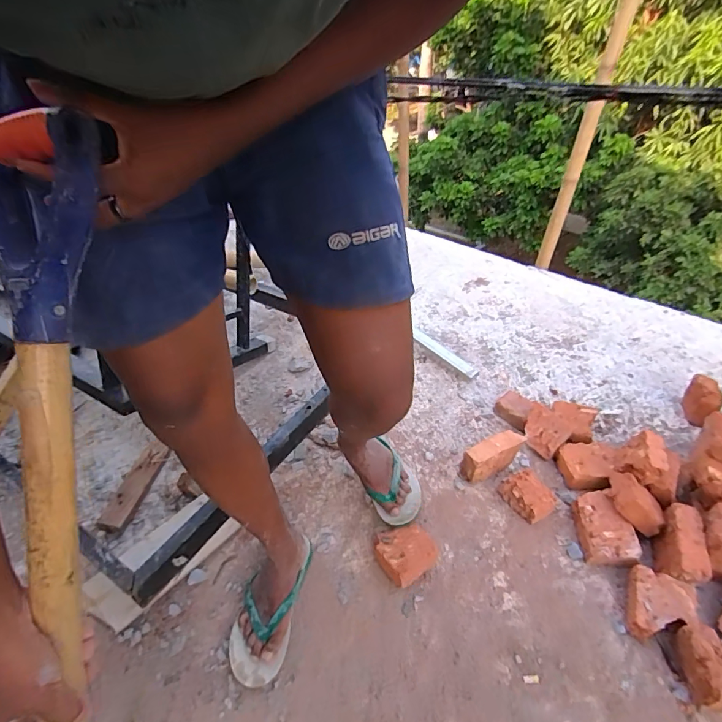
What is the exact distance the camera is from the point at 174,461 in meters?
1.128

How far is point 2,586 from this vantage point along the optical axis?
33.8 centimetres

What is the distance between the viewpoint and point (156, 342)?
0.515 m

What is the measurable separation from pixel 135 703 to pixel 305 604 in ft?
1.045

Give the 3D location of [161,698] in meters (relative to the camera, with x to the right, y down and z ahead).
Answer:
(-0.344, 0.582, 0.753)

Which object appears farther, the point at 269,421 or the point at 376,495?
the point at 269,421

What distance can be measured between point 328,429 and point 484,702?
0.677 meters

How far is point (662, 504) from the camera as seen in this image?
3.095 feet

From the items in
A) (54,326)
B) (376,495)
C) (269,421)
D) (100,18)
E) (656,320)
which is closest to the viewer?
(100,18)

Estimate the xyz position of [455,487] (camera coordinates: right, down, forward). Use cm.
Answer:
(23.0, 30.7, 106.0)

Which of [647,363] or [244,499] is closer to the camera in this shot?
[244,499]

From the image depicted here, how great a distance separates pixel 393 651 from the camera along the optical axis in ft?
2.639

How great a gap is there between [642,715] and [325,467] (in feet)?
2.449

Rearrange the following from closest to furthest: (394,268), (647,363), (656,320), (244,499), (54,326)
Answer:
(54,326) → (394,268) → (244,499) → (647,363) → (656,320)

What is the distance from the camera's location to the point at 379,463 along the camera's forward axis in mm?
954

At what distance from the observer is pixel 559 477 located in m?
1.076

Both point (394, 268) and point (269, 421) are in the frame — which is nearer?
point (394, 268)

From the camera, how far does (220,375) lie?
59.3cm

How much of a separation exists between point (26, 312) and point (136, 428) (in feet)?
3.199

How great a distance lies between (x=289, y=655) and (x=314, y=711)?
0.318 ft

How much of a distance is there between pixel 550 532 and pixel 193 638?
2.502 ft

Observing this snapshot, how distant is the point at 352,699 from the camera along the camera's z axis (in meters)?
0.752

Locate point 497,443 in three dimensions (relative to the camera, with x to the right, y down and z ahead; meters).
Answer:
(0.328, 0.197, 1.045)
